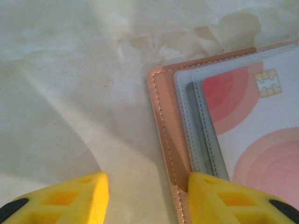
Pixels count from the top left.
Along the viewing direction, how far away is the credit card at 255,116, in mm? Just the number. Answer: 90
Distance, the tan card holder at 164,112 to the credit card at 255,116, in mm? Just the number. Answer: 45
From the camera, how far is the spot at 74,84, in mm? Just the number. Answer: 95
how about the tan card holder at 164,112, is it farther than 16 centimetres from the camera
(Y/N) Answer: N
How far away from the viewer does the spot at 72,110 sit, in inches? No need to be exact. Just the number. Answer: 4
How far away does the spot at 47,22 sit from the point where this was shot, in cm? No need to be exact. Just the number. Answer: 9
